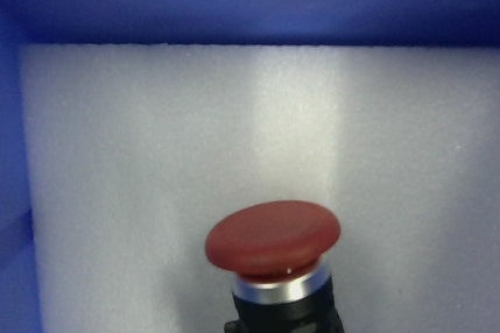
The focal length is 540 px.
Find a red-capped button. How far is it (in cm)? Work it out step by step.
Position in the image: (274, 240)
Endpoints: (207, 252), (339, 230)
Size in the image = √((339 - 207)² + (252 - 230)²) = 134 px
True size ≈ 4.2 cm
Depth = focal length × true size / size in the image = 540 × 4.2 / 134 = 16.9 cm
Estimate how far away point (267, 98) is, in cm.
17.0
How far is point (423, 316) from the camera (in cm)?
18.3
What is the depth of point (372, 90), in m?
0.17
